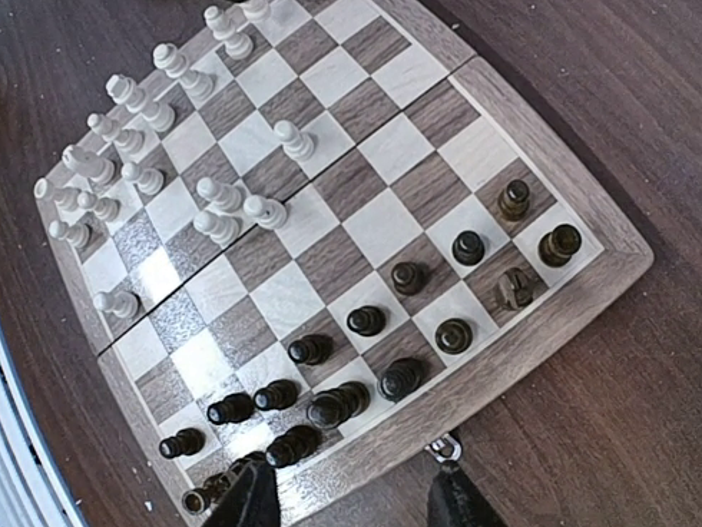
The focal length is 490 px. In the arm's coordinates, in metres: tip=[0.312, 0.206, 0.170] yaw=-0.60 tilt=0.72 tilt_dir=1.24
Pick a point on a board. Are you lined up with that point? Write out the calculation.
Board: at (424, 133)
Going straight down, the gripper lands at: (415, 410)
Error right in the image ≈ 0.011 m
Error up in the image ≈ 0.137 m
Image right, in the arm's axes = (cos(yaw), sin(yaw)) = (cos(-0.60), sin(-0.60)) = (0.825, -0.565)
Image up, in the arm's axes = (-sin(yaw), cos(yaw)) = (0.565, 0.825)
Move = error right × image right + error up × image up = 0.011 × (0.825, -0.565) + 0.137 × (0.565, 0.825) = (0.086, 0.107) m
Goal = tip + move = (0.312, 0.206) + (0.086, 0.107) = (0.398, 0.313) m
Length of the move = √(0.086² + 0.107²) = 0.137 m
Lined up (within 0.02 m)? 0.137 ≥ 0.02, so no
